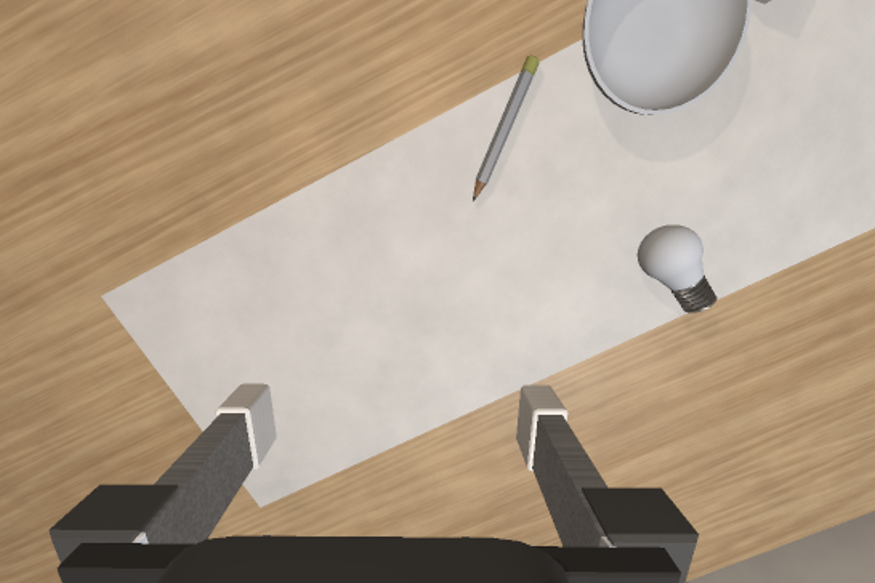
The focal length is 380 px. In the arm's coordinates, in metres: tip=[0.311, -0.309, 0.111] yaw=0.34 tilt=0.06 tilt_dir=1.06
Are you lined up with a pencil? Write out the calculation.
Pencil: at (505, 124)
Spot straight below the gripper: (402, 292)
Offset right in the picture ≈ 0.080 m
Offset up in the picture ≈ 0.132 m
Picture right, in the arm's axes = (cos(yaw), sin(yaw)) = (cos(0.34), sin(0.34)) = (0.943, 0.333)
Picture up, in the arm's axes = (-sin(yaw), cos(yaw)) = (-0.333, 0.943)
Move = offset right * picture right + offset up * picture up = 0.080 * (0.943, 0.333) + 0.132 * (-0.333, 0.943) = (0.031, 0.151) m
Target = tip + move = (0.311, -0.309) + (0.031, 0.151) = (0.342, -0.158) m
Distance to move = sqrt(0.031^2 + 0.151^2) = 0.154 m
Lined up (within 0.02 m)? 0.154 >= 0.02, so no
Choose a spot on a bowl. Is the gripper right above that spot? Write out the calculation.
Bowl: at (665, 21)
Spot straight below the gripper: (402, 292)
Offset right in the picture ≈ 0.194 m
Offset up in the picture ≈ 0.202 m
Picture right, in the arm's axes = (cos(yaw), sin(yaw)) = (cos(0.34), sin(0.34)) = (0.943, 0.333)
Picture up, in the arm's axes = (-sin(yaw), cos(yaw)) = (-0.333, 0.943)
Move = offset right * picture right + offset up * picture up = 0.194 * (0.943, 0.333) + 0.202 * (-0.333, 0.943) = (0.116, 0.255) m
Target = tip + move = (0.311, -0.309) + (0.116, 0.255) = (0.427, -0.054) m
Distance to move = sqrt(0.116^2 + 0.255^2) = 0.280 m
Lined up (within 0.02 m)? 0.280 >= 0.02, so no
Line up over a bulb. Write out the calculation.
Bulb: at (678, 265)
Spot straight below the gripper: (402, 292)
Offset right in the picture ≈ 0.210 m
Offset up in the picture ≈ 0.030 m
Picture right, in the arm's axes = (cos(yaw), sin(yaw)) = (cos(0.34), sin(0.34)) = (0.943, 0.333)
Picture up, in the arm's axes = (-sin(yaw), cos(yaw)) = (-0.333, 0.943)
Move = offset right * picture right + offset up * picture up = 0.210 * (0.943, 0.333) + 0.030 * (-0.333, 0.943) = (0.188, 0.098) m
Target = tip + move = (0.311, -0.309) + (0.188, 0.098) = (0.499, -0.211) m
Distance to move = sqrt(0.188^2 + 0.098^2) = 0.212 m
Lined up to begin with (within 0.02 m)? 0.212 >= 0.02, so no
